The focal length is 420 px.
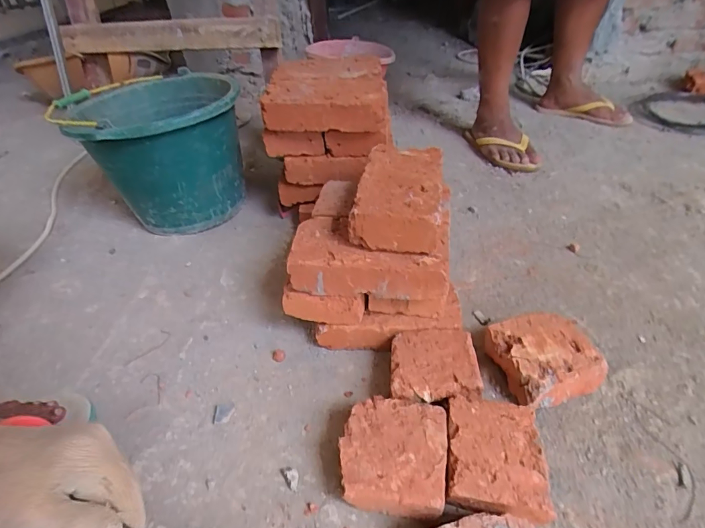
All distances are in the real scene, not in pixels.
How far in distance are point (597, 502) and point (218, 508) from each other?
1.236 feet

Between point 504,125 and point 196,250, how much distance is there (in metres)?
0.682

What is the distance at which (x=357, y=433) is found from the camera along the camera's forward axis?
1.399ft

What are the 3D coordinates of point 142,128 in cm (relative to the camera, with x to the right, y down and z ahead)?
(-31.1, -20.1, 61.7)

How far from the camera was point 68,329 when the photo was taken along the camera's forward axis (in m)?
0.618

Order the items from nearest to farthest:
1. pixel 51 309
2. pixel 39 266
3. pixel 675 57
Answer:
pixel 51 309 → pixel 39 266 → pixel 675 57

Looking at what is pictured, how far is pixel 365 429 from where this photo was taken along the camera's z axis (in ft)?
1.406

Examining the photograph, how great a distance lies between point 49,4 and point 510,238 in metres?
1.135

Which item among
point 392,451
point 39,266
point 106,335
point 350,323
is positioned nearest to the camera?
point 392,451

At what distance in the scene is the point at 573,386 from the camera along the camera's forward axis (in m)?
0.468

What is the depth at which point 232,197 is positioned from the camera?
0.788 metres

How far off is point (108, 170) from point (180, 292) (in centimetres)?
24.1

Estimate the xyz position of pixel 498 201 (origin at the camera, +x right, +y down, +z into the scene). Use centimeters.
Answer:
(28.0, -12.0, 80.0)

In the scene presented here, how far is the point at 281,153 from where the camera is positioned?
0.696 meters

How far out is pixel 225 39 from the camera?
36.01 inches

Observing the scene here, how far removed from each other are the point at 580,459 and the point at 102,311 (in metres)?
0.667

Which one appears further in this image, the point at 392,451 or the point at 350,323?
the point at 350,323

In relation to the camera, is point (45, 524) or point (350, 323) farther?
point (350, 323)

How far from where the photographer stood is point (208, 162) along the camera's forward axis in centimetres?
70.4

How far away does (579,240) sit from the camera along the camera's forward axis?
69.6 cm

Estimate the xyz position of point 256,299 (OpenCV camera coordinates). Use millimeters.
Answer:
(-150, 55, 651)

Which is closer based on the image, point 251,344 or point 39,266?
point 251,344

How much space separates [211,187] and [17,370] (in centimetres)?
38.7
